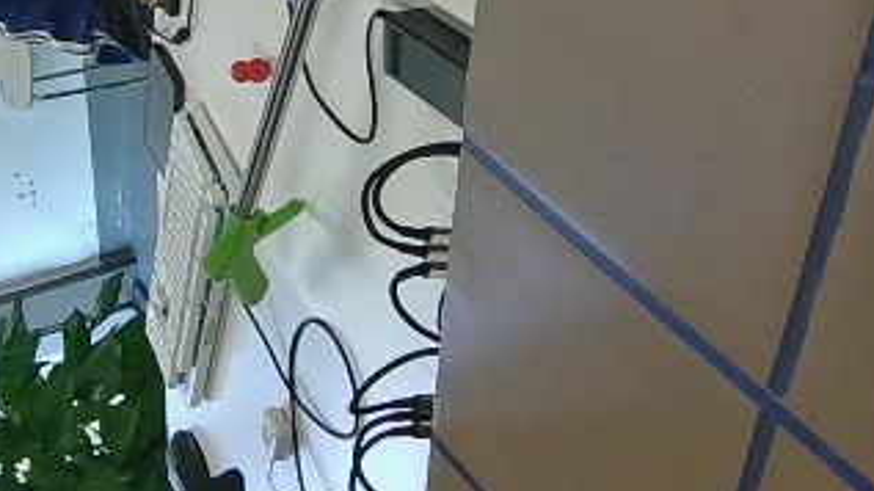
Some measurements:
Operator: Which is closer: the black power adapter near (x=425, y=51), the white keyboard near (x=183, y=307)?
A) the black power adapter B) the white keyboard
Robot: A)
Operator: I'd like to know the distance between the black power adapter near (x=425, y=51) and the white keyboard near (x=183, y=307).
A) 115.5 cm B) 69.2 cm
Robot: B)
